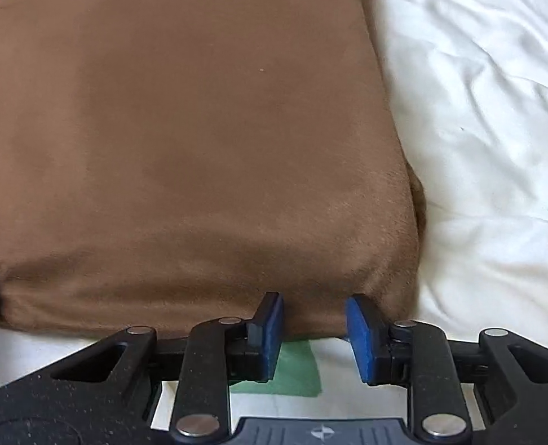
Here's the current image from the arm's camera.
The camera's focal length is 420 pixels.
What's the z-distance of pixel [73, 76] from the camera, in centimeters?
About 27 cm.

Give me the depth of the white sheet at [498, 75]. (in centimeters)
Close to 22 cm.

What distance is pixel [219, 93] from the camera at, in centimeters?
Estimated at 24 cm.

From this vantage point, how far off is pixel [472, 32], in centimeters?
25 cm.

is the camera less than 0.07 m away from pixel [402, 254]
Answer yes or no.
no

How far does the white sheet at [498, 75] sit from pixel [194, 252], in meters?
Around 0.21 m.

